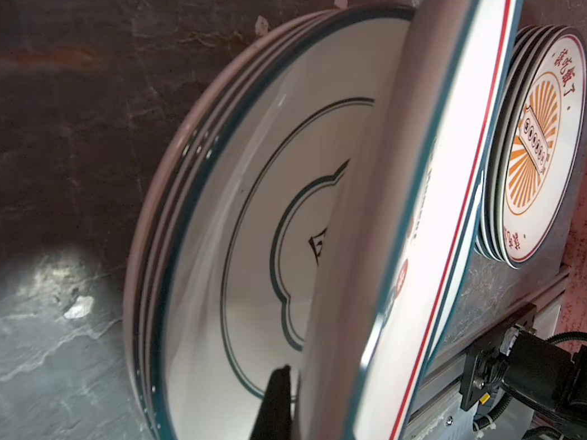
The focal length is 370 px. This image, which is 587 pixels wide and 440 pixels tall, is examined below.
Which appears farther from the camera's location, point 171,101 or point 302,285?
point 302,285

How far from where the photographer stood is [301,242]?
0.156 metres

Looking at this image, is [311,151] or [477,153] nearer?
[311,151]

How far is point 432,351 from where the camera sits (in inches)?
8.25

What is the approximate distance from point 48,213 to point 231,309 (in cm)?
6.5

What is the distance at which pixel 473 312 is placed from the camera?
1.295ft

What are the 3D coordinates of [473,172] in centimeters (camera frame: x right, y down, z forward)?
(8.6, -2.2, 17.7)

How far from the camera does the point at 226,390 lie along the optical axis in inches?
5.65

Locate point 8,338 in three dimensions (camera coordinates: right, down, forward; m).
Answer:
(-0.086, 0.033, 0.120)

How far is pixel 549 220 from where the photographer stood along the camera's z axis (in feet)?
1.160

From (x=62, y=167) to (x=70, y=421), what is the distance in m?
0.085

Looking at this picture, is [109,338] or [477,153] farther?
[477,153]

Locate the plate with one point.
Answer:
(436, 188)

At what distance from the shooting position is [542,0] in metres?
0.319

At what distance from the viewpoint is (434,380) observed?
0.366 m

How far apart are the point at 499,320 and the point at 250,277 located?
42.5cm

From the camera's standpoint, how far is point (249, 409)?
15.6cm

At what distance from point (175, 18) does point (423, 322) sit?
163 mm
